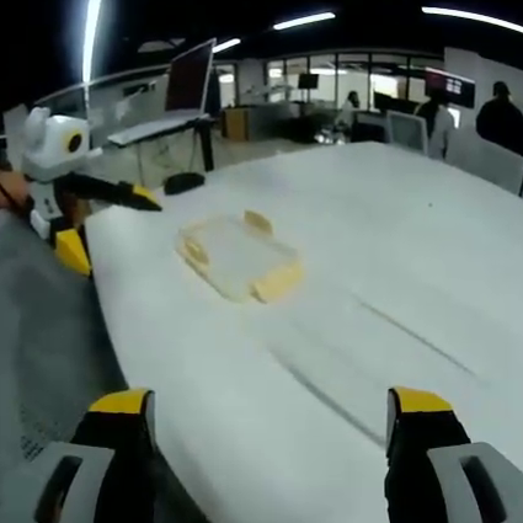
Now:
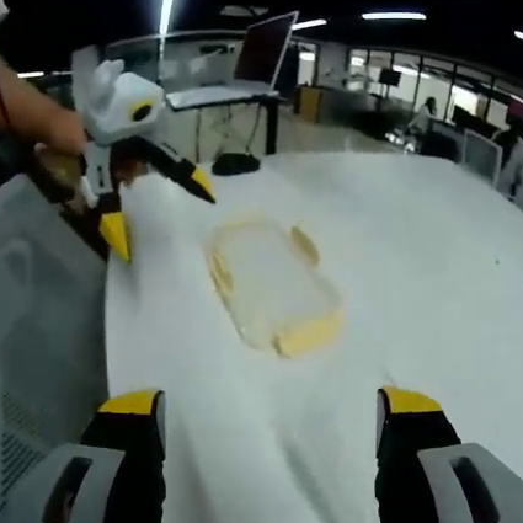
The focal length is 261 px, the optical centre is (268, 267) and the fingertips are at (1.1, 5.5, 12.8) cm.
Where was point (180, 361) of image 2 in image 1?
[177, 326]
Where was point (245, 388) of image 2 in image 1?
[238, 330]
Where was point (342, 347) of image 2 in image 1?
[310, 286]
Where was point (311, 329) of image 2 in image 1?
[280, 278]
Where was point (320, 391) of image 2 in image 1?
[301, 319]
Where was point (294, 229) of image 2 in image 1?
[246, 213]
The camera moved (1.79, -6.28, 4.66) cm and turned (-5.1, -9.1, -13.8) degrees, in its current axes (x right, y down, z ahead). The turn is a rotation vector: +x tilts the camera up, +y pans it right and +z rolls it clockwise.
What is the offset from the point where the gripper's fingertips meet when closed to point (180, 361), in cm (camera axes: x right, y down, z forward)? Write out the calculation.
In image 1: (177, 326)
Lens distortion: too large to triangulate
Estimated depth ≈ 20.6 cm
Right of the camera ≈ -7.6 cm
Down from the camera ≈ 8.1 cm
Offset = (right, down, depth) − fingertips = (-7.6, 8.1, 20.6) − (1.1, 5.5, 12.8) = (-8.7, 2.6, 7.8) cm
Between the fingers? no
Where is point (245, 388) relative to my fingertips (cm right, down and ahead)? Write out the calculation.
In image 1: (238, 330)
Lens distortion: too large to triangulate
Estimated depth ≈ 19.4 cm
Right of the camera ≈ -1.8 cm
Down from the camera ≈ 9.7 cm
Offset = (right, down, depth) − fingertips = (-1.8, 9.7, 19.4) − (1.1, 5.5, 12.8) = (-2.9, 4.2, 6.6) cm
Between the fingers? no
